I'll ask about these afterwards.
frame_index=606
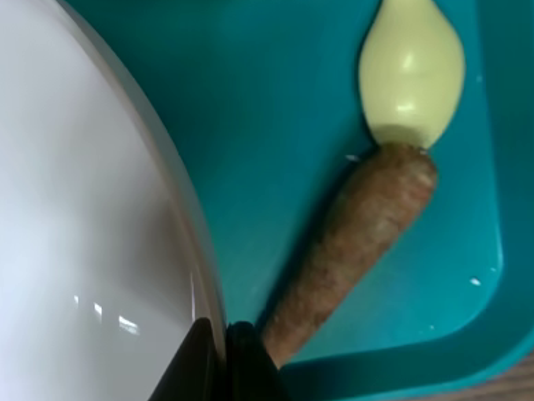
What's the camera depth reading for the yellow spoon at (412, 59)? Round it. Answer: About 0.15 m
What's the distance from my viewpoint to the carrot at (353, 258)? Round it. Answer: About 0.16 m
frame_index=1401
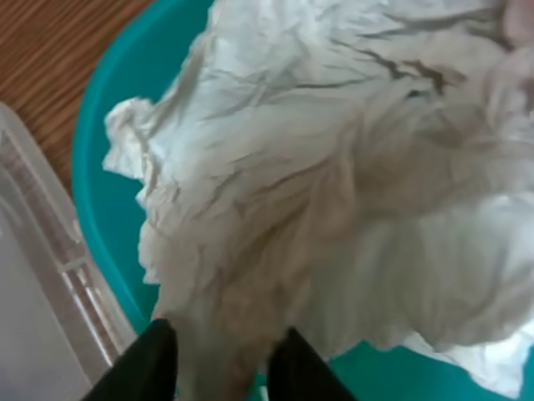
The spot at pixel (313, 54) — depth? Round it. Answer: About 0.11 m
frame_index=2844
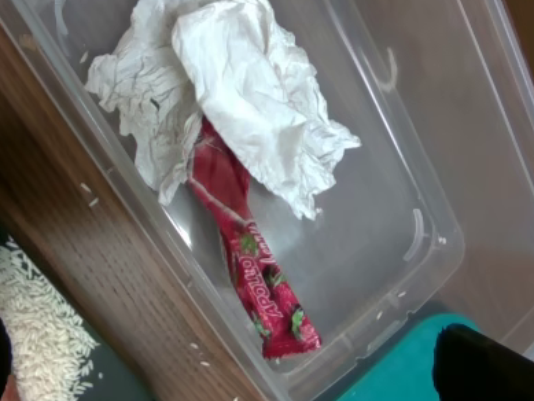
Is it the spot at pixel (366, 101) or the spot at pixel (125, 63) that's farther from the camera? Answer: The spot at pixel (366, 101)
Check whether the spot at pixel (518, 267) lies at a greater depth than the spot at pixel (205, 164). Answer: Yes
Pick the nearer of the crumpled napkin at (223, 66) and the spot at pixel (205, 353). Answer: The crumpled napkin at (223, 66)
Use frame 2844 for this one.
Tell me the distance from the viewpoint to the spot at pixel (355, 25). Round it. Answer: About 0.30 m
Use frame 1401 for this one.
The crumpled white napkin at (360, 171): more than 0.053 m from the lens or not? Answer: Yes
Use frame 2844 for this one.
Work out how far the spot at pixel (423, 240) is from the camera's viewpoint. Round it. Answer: About 0.35 m
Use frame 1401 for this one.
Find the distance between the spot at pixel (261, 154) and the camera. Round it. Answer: About 0.11 m
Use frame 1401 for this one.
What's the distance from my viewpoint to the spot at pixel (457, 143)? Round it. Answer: About 0.10 m
